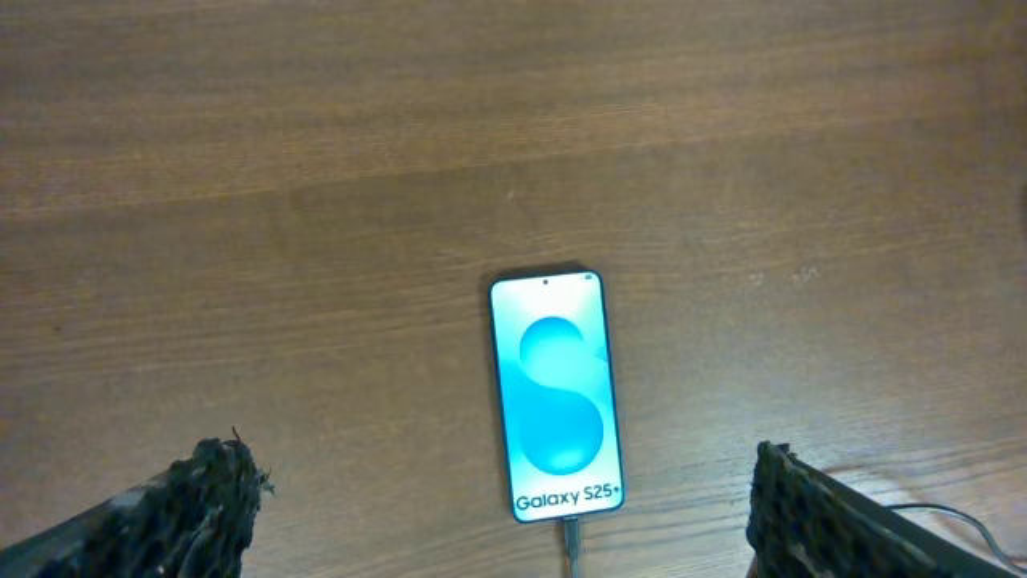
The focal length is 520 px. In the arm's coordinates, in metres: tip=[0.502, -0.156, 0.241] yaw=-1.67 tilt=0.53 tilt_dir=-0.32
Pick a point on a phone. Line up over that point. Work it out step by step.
Phone: at (551, 334)
Going straight down, the gripper lands at: (463, 365)
Offset right in the image ≈ 0.056 m
Offset up in the image ≈ 0.021 m
Image right, in the arm's axes = (cos(yaw), sin(yaw)) = (cos(-1.67), sin(-1.67)) = (-0.099, -0.995)
Image up, in the arm's axes = (-sin(yaw), cos(yaw)) = (0.995, -0.099)
Move = offset right × image right + offset up × image up = 0.056 × (-0.099, -0.995) + 0.021 × (0.995, -0.099) = (0.015, -0.058) m
New position = tip + move = (0.502, -0.156) + (0.015, -0.058) = (0.517, -0.214) m
Length of the move = √(0.015² + (-0.058)²) = 0.060 m
Lined up already (within 0.02 m)? 0.060 ≥ 0.02, so no
